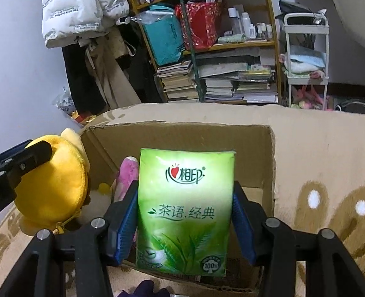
Query: Distance of the spot at pixel <195, 244> relative to the green tissue pack seen at <186, 210>? (in cm) Round it.
Result: 2 cm
Query: How far do you reckon the pink soft toy seen at <127, 175> is from the spot at pixel <314, 136>? (in cm) Round it.
Result: 31 cm
Query: How much distance separates the camera from the green tissue pack seen at <186, 210>? (in cm) Round it.
Result: 10 cm
Query: Guess how far the pink soft toy seen at <127, 175> is from the lens. (in cm) Round it.
Result: 25 cm
Query: For this image, determine the depth of the spot at pixel <197, 36>. (in cm) Round it.
Result: 86 cm
Query: Work out how far the spot at pixel <195, 244> is from the camera's viewpoint. (in cm) Round it.
Result: 10 cm
